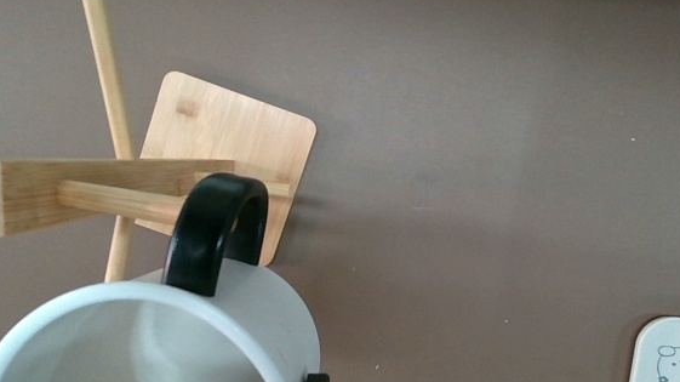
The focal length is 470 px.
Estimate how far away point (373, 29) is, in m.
0.47
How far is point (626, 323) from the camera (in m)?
0.50
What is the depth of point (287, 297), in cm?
18.0
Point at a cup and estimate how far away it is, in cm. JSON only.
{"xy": [113, 366], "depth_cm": 17.9}
